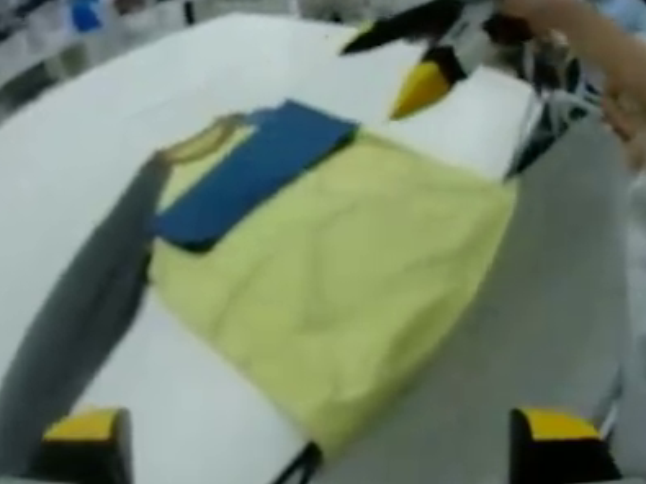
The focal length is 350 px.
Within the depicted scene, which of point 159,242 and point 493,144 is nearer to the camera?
point 159,242

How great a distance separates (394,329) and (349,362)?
48mm

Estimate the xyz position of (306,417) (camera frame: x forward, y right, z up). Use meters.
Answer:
(0.210, -0.011, -0.116)

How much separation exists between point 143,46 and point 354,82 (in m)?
0.826

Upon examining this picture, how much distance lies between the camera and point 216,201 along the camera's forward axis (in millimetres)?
375

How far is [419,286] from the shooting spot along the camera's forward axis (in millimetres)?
302

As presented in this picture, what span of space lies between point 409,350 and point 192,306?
189 millimetres

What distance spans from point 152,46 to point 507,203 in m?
1.116

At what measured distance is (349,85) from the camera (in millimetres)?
599

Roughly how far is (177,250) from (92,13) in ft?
7.344

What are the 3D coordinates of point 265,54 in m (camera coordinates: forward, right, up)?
(0.741, -0.134, 0.450)

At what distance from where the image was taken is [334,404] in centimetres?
21.8

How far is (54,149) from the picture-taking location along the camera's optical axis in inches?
19.88

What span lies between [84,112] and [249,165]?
20.31 inches

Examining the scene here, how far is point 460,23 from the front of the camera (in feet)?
0.686

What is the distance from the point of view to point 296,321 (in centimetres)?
27.9

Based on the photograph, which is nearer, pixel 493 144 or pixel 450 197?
pixel 450 197

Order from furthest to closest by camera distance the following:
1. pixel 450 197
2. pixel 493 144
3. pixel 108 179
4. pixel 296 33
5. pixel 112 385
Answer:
pixel 296 33, pixel 493 144, pixel 108 179, pixel 450 197, pixel 112 385

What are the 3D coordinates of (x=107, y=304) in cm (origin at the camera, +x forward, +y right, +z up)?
(28.6, -20.9, -5.7)

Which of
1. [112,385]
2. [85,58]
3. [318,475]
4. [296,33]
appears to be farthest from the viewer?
[85,58]

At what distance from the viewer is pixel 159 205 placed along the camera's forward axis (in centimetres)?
37.8

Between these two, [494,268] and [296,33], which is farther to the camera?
[296,33]

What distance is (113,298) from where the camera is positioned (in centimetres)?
29.1
